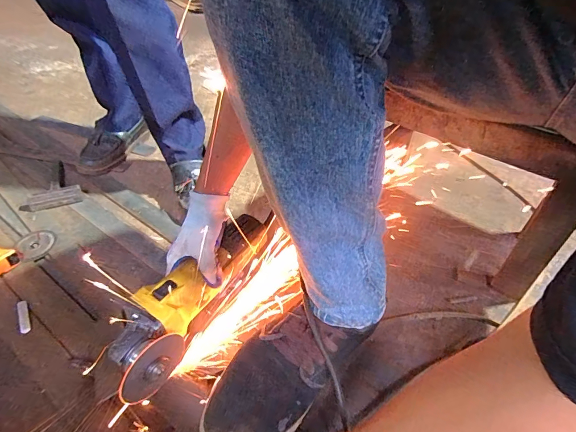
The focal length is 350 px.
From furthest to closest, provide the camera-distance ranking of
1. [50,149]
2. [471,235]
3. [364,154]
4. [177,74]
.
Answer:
[50,149]
[471,235]
[177,74]
[364,154]

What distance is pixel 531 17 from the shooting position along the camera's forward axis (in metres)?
0.264

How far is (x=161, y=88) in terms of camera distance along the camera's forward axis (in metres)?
0.656

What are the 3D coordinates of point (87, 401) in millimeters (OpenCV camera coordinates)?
(-261, 241, 455)

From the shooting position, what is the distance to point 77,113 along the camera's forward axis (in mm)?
1129

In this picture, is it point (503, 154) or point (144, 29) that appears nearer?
point (503, 154)

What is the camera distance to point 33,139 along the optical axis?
38.91 inches

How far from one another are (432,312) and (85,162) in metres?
0.831

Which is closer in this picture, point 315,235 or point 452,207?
point 315,235

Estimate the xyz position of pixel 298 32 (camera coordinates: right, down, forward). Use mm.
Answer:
(6, -107, 205)

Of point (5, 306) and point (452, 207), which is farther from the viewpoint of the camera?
point (452, 207)

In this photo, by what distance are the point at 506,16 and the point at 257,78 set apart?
0.644 feet

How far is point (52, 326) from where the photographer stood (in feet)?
1.742

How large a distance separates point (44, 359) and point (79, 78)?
1260mm

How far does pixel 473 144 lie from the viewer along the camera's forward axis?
20.20 inches

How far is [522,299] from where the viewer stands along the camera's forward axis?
59.8 cm

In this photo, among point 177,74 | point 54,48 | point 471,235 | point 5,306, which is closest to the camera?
point 5,306

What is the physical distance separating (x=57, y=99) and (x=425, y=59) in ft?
4.443

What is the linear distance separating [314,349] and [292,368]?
3.2 centimetres

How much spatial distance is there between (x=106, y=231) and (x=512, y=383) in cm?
70.4

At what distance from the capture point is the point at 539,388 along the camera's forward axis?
19.9 cm

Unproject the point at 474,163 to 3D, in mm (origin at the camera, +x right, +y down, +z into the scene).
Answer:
(493, -139, 937)

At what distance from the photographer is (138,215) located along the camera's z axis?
29.40 inches
